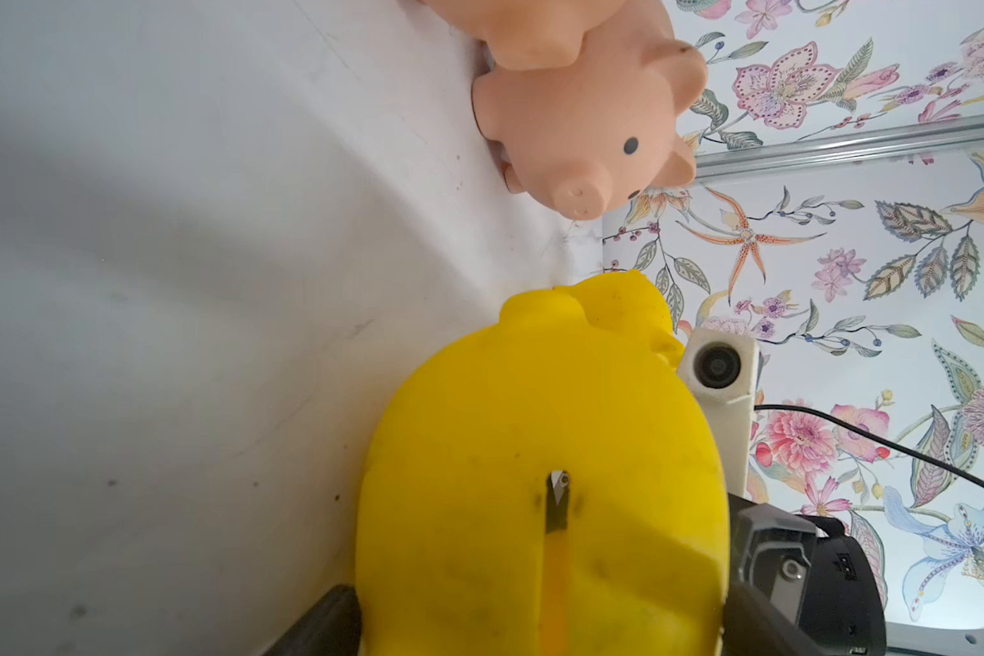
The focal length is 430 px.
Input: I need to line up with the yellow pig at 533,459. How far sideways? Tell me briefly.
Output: 0.2 centimetres left.
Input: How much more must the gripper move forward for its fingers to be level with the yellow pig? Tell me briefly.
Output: Roughly 0.5 centimetres ahead of the tips.
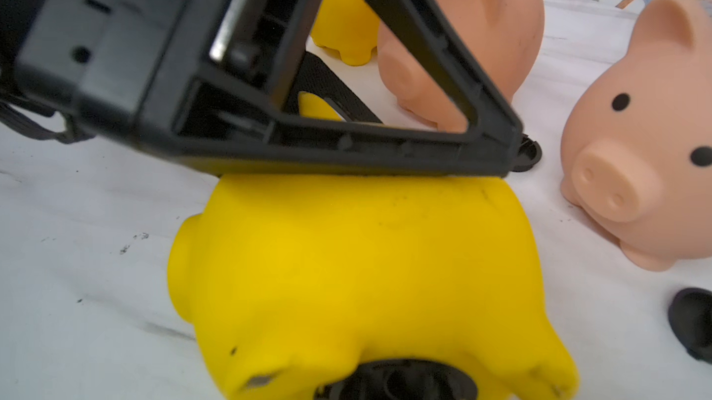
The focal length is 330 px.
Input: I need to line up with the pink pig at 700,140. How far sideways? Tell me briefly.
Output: 11.8 centimetres right.
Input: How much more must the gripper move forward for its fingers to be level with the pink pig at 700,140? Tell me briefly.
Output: Roughly 6.4 centimetres ahead of the tips.
